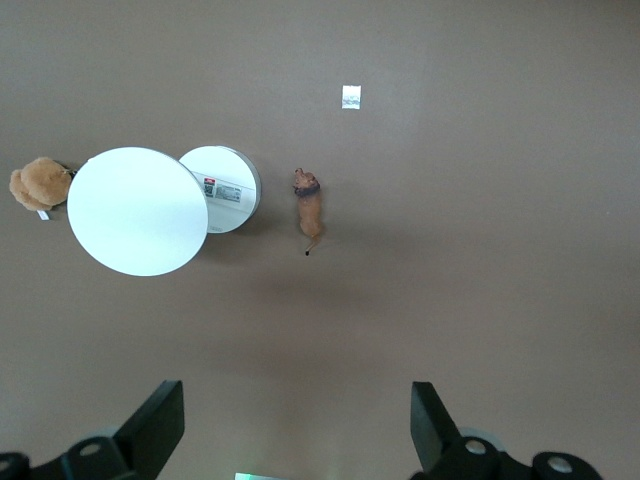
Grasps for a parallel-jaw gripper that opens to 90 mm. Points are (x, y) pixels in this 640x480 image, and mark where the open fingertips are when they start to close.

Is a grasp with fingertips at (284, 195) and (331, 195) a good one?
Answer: Yes

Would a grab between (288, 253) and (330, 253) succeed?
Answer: No

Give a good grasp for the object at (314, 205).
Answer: [[289, 197], [327, 194]]

